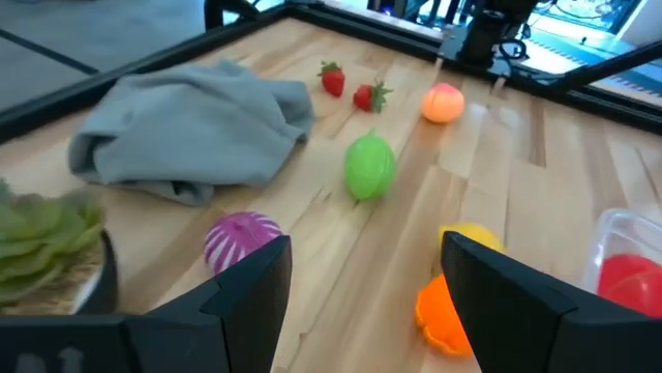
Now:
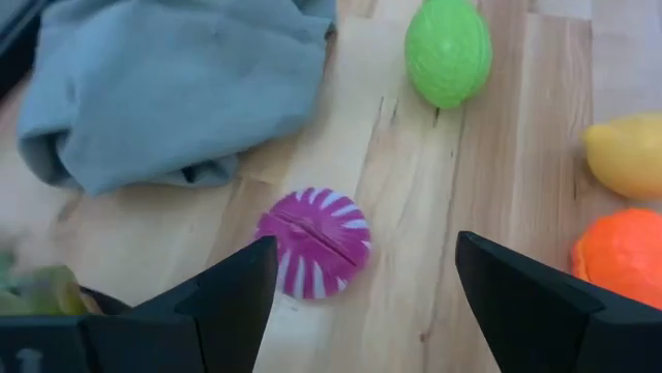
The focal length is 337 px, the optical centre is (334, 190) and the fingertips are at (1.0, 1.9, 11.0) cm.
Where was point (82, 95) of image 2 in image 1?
[135, 121]
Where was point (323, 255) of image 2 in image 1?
[250, 245]
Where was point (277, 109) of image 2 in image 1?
[252, 166]
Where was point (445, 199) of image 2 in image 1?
[345, 253]
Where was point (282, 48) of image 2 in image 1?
[267, 135]
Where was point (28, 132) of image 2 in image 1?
[87, 132]
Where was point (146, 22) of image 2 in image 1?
[189, 98]
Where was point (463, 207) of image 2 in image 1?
[355, 262]
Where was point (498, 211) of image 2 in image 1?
[379, 268]
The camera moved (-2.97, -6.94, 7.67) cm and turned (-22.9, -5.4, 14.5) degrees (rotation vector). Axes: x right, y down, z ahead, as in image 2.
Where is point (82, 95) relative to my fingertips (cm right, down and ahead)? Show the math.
Match in image 1: (135, 121)
Lens distortion: small
With the camera's turn undone = (135, 121) rotated by (22.9, 5.4, -14.5) degrees = (122, 27)
Disparity in y = 27 − 95 = -68 px
Pixels from centre = 27 − 190 = -163 px
Depth = (focal length × move down − pixels from centre × move ahead) ÷ disparity = (337 × (-6.94) − (-163) × 7.67) ÷ (-68) = (-2338.78 − (-1250.21)) ÷ (-68) = -1088.57 ÷ (-68) = 16.0 cm
Right of the camera ≈ -12.2 cm
Down from the camera ≈ -4.5 cm
From the fingertips = (right, down, depth) − fingertips = (-12.2, -4.5, 16.0) − (1.0, 1.9, 11.0) = (-13.2, -6.4, 5.0) cm
If I closed now, would that point be between the fingertips? no
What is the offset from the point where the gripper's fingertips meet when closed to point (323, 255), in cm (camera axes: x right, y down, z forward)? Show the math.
Match in image 1: (250, 245)
Lens distortion: small
With the camera's turn undone = (250, 245) rotated by (22.9, 5.4, -14.5) degrees = (282, 125)
Disparity in y = 125 − 255 = -130 px
Pixels from centre = 125 − 190 = -65 px
Depth = (focal length × move down − pixels from centre × move ahead) ÷ disparity = (337 × (-6.94) − (-65) × 7.67) ÷ (-130) = (-2338.78 − (-498.55)) ÷ (-130) = -1840.23 ÷ (-130) = 14.2 cm
Right of the camera = (x − centre x) × depth ÷ focal length = (323 − 334) × 14.2 ÷ 337 = -0.5 cm
Down from the camera = (y − centre y) × depth ÷ focal length = (255 − 190) × 14.2 ÷ 337 = 2.7 cm
From the fingertips = (right, down, depth) − fingertips = (-0.5, 2.7, 14.2) − (1.0, 1.9, 11.0) = (-1.5, 0.8, 3.2) cm
If I closed now, would that point be between the fingertips? no
